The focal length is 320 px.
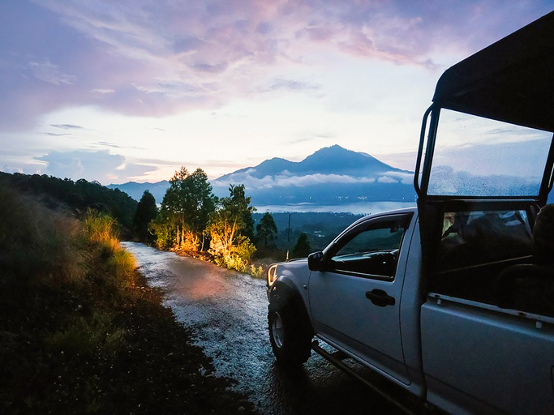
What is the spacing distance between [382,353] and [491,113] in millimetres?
2295

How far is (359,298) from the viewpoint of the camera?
298cm

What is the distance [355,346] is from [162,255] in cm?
1318

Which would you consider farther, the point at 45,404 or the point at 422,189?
the point at 45,404

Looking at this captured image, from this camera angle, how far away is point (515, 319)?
177 centimetres

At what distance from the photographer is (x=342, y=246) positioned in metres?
3.52

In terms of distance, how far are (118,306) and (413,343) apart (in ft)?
18.2

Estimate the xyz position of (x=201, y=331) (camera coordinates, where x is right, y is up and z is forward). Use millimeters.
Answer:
(-1294, -2143, 5568)

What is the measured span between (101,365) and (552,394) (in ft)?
13.8

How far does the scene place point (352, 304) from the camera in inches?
121

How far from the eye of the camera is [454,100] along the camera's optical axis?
2538 millimetres

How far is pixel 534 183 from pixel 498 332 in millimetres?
2291

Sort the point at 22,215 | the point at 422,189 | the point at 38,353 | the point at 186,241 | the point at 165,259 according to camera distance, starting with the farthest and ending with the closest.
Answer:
1. the point at 186,241
2. the point at 165,259
3. the point at 22,215
4. the point at 38,353
5. the point at 422,189

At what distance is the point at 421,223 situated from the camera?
97.2 inches

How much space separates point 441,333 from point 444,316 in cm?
12

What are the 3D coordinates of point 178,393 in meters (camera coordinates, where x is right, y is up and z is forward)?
(-1.09, -2.08, 3.61)

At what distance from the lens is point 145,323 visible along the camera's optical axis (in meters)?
5.66

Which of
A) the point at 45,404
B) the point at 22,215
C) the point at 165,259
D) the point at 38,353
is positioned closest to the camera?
the point at 45,404

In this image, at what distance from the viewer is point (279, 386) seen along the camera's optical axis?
3803 mm

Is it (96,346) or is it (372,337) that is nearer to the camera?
(372,337)

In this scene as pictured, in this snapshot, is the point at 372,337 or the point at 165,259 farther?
the point at 165,259

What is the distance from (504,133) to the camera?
2.92m

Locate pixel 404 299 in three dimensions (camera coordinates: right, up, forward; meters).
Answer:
(0.98, -0.71, 2.46)
